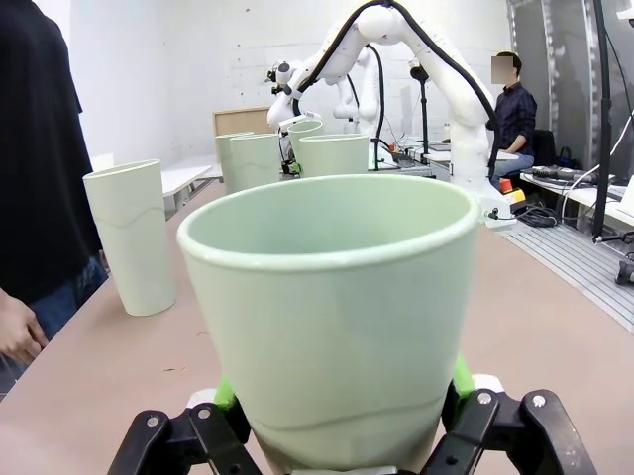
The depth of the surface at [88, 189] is 30 cm.
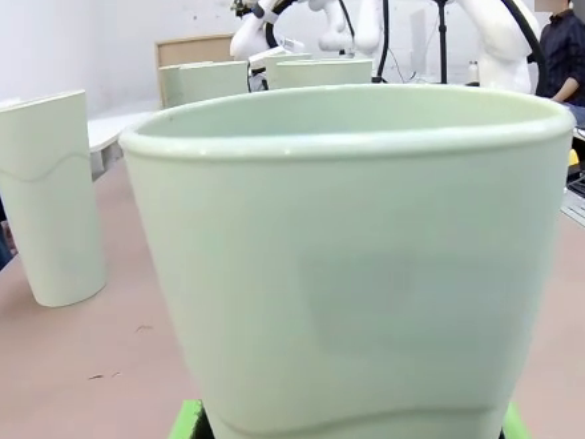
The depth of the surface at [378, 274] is 6 cm.
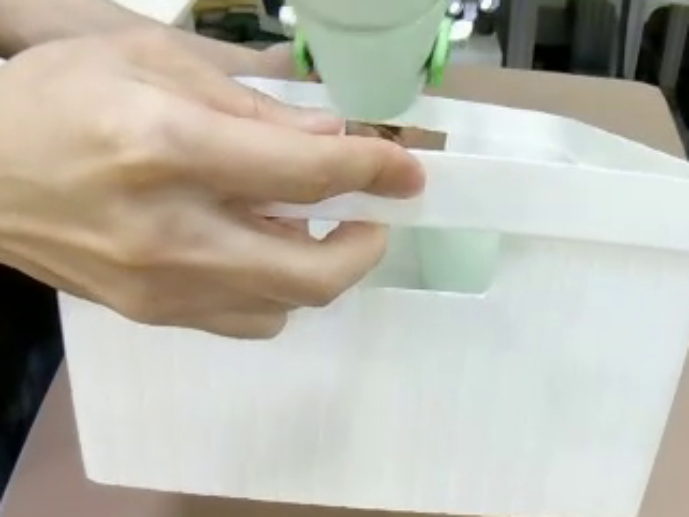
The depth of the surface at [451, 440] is 32 cm.
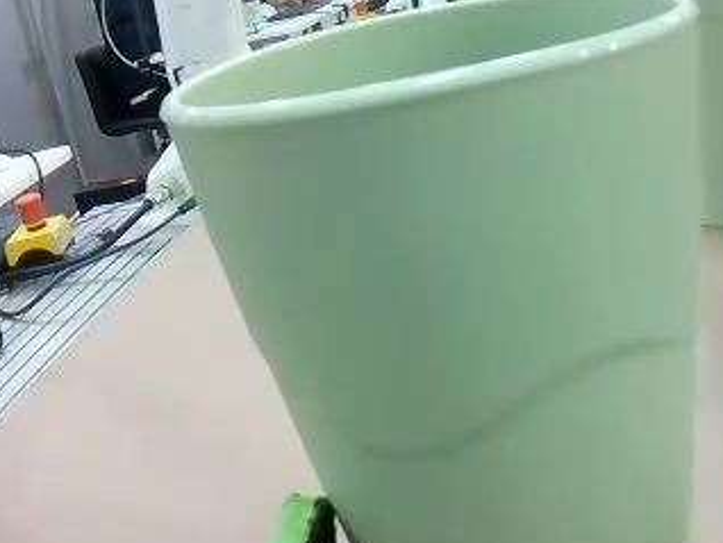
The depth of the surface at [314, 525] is 13 cm.
